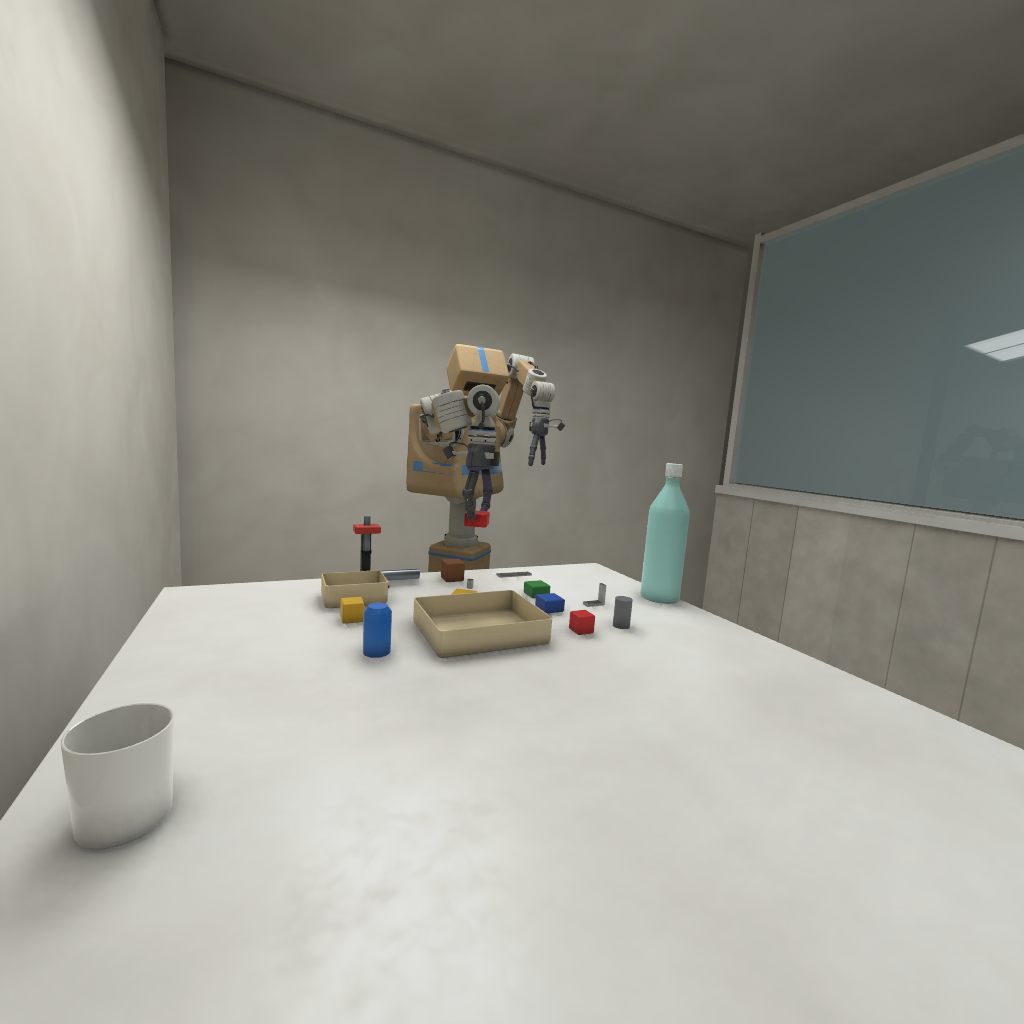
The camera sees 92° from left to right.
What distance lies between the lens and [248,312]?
7.330 ft

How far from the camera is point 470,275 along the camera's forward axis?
2.63 meters

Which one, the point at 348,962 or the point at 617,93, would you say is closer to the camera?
the point at 348,962

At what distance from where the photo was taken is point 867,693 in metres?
0.80

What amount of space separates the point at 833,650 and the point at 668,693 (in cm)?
231.8

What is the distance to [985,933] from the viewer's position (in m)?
0.40

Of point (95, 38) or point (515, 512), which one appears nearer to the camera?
point (95, 38)

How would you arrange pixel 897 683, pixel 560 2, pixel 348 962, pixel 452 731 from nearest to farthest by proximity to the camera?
pixel 348 962, pixel 452 731, pixel 560 2, pixel 897 683

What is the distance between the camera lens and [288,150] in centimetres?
220.1

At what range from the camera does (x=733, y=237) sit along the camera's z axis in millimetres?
3271

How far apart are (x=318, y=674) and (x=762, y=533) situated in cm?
280.4

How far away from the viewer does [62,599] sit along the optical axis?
38.54 inches

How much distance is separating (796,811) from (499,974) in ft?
1.18

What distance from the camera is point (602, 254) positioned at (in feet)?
9.68

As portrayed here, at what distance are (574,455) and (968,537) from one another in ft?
6.21

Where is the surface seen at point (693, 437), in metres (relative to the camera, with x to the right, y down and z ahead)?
(1.289, -0.529, 3.486)

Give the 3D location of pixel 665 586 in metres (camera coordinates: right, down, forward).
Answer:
(0.372, 0.181, 1.190)

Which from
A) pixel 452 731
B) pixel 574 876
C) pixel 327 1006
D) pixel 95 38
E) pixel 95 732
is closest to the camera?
pixel 327 1006

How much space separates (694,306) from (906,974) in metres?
3.54

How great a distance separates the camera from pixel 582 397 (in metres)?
3.05

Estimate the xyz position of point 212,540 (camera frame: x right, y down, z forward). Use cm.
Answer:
(-141.4, 13.5, 231.8)

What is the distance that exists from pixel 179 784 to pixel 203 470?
2.11 meters

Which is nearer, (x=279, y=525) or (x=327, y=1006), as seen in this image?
(x=327, y=1006)
